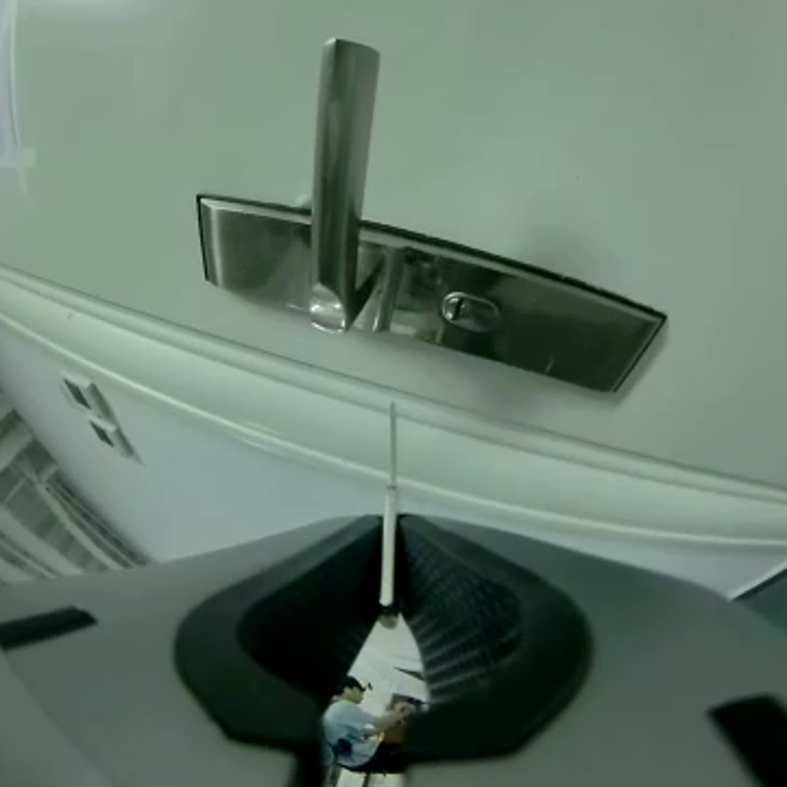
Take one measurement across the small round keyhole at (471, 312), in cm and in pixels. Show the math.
Real span ≈ 3.9 cm
Opposite edges: (441, 302), (501, 322)
Span in the image = √((501 − 441)² + (322 − 302)²) = 63 px
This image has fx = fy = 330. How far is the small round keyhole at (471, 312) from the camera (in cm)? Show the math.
Distance = focal length × real span ÷ span in the image = 330 × 3.9 ÷ 63 = 20.4 cm
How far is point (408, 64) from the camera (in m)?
0.13
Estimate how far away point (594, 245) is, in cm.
16.3
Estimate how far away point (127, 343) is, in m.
0.30
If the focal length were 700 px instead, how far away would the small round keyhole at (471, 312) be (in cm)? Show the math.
Distance = focal length × real span ÷ span in the image = 700 × 3.9 ÷ 63 = 43.3 cm
